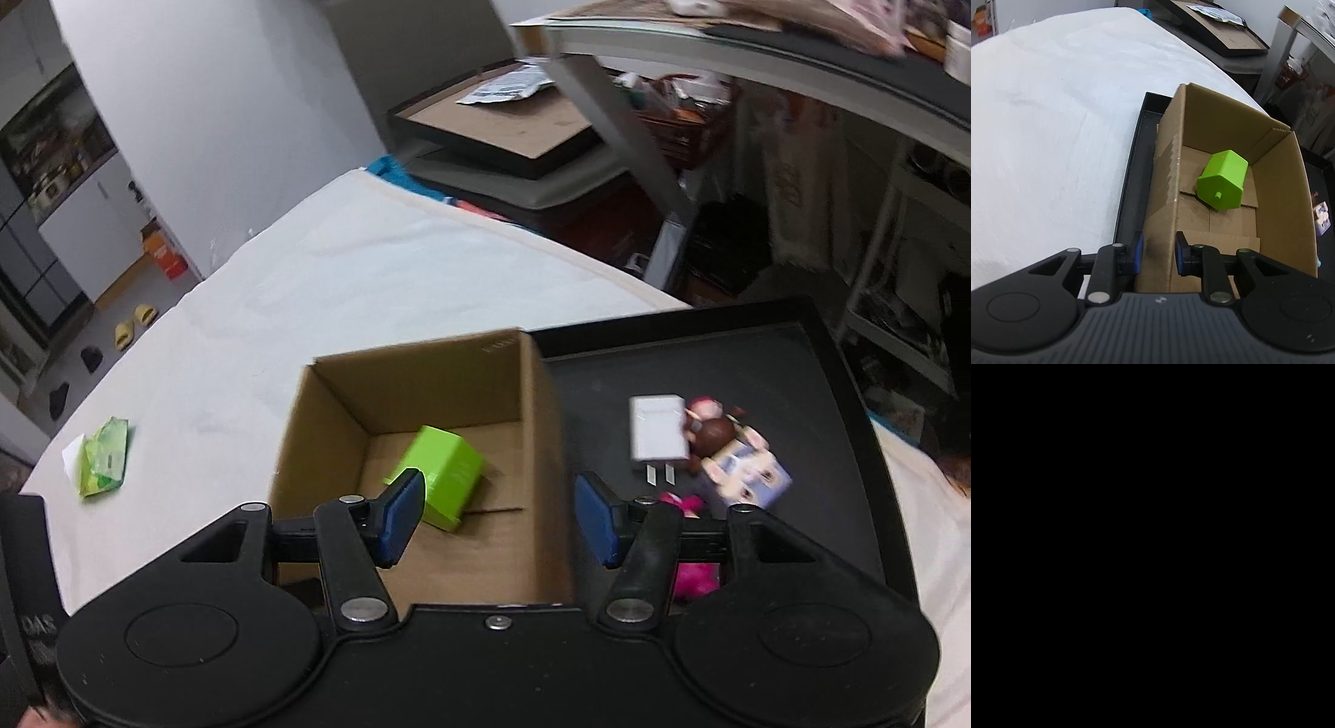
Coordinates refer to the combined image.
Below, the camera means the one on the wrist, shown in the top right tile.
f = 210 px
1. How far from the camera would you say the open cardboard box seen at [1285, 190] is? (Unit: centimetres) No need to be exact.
Roughly 20 cm from the viewpoint.
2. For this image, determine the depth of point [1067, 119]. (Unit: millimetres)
It's roughly 248 mm from the lens.
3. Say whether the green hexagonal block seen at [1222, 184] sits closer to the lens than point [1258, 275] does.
no
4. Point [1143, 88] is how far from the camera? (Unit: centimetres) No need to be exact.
Point [1143, 88] sits about 31 cm away.
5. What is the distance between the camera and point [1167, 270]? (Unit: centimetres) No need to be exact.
Around 11 cm.
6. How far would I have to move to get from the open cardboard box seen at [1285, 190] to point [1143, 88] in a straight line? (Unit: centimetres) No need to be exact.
It's about 25 cm.
